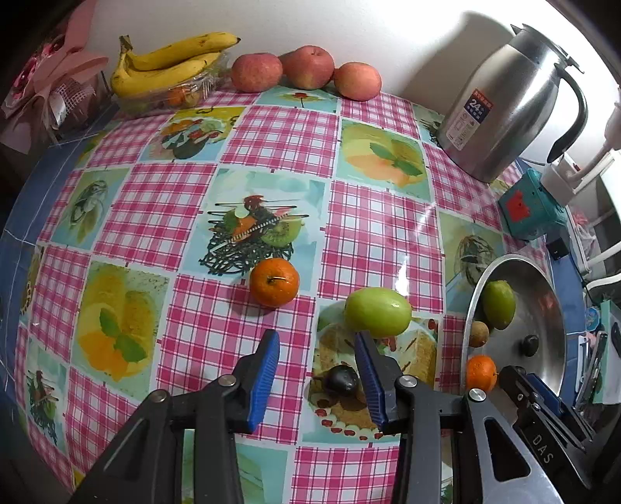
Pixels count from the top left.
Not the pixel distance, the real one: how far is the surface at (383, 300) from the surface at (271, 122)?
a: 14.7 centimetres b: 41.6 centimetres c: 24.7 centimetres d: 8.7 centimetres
c

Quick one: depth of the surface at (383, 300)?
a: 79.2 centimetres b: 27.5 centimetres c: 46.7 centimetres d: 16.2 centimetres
d

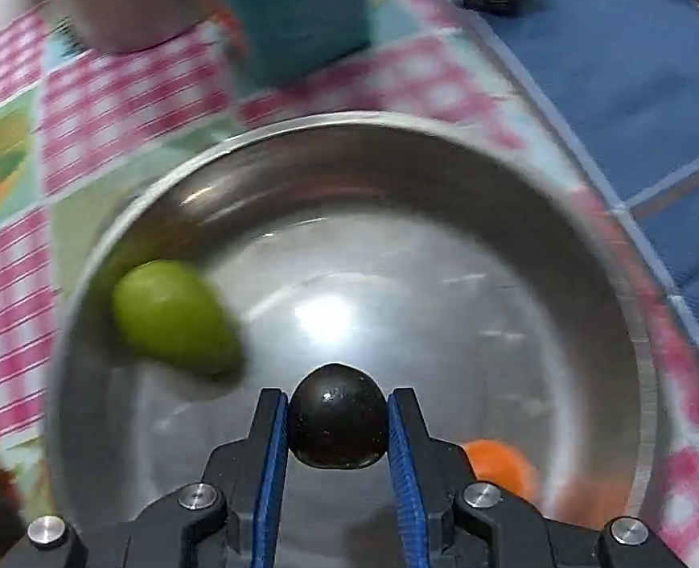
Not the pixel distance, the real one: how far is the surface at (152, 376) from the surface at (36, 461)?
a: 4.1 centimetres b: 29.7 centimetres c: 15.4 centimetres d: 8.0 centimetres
d

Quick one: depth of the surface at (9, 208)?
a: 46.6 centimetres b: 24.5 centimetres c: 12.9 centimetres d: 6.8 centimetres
b

